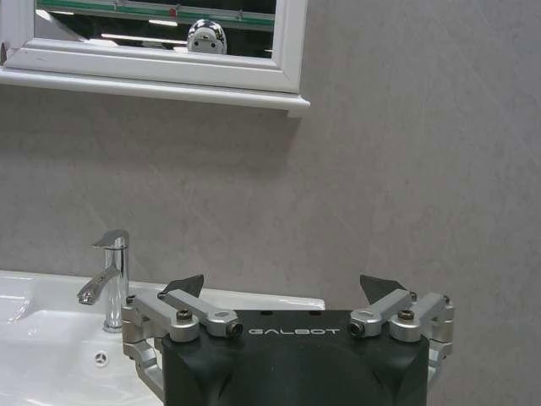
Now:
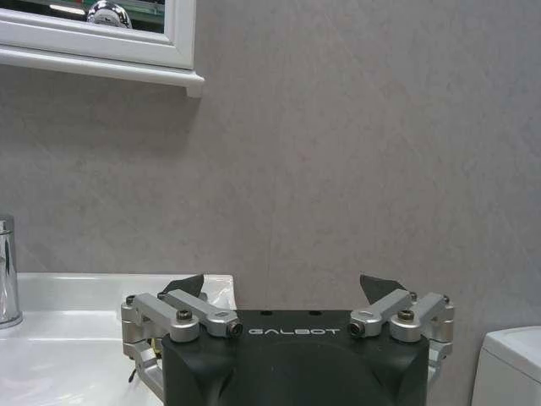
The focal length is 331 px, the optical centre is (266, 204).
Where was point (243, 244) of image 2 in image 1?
[336, 268]
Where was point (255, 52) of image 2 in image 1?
[359, 68]
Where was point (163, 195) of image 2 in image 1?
[259, 216]
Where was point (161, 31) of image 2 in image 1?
[269, 56]
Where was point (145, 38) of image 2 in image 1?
[253, 64]
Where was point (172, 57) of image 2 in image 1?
[278, 83]
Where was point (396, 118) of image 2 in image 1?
[520, 136]
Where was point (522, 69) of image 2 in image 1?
out of view
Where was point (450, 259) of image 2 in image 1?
out of view
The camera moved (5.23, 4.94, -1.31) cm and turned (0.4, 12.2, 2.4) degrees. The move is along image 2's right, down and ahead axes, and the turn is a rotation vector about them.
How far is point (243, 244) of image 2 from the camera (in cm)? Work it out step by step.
Match in image 1: (336, 268)
Lens distortion: small
Without the rotation = (336, 268) rotated by (-0.4, -12.2, -2.4) degrees = (267, 267)
Disparity in x = 267 - 243 = 24 px
Pixels from centre = 267 - 266 = 1 px
Depth = (focal length * move right - pixels from centre * move ahead) / disparity = (331 * 5.23 - 1 * (-1.31)) / 24 = (1731.13 - (-1.31)) / 24 = 1732.44 / 24 = 72.2 cm
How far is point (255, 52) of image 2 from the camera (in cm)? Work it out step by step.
Match in image 1: (359, 68)
Lens distortion: small
Without the rotation = (359, 68) rotated by (-0.4, -12.2, -2.4) degrees = (281, 73)
Disparity in x = 281 - 255 = 26 px
Pixels from centre = 281 - 266 = 15 px
Depth = (focal length * move right - pixels from centre * move ahead) / disparity = (331 * 5.23 - 15 * (-1.31)) / 26 = (1731.13 - (-19.65)) / 26 = 1750.78 / 26 = 67.3 cm
